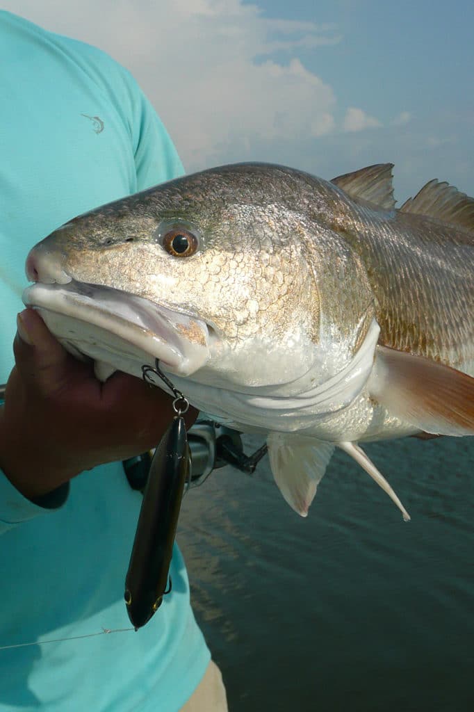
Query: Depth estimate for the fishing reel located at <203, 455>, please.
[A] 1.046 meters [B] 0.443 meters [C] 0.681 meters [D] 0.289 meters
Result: [C]
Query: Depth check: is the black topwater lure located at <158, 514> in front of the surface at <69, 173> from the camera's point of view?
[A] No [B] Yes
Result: [B]
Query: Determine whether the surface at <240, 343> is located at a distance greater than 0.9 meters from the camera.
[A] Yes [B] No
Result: [B]
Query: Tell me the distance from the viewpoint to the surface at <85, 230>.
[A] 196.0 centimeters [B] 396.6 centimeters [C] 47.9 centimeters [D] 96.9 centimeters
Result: [C]
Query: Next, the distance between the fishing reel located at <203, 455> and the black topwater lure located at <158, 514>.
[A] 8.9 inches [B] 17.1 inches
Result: [A]
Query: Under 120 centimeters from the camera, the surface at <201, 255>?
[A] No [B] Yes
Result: [B]
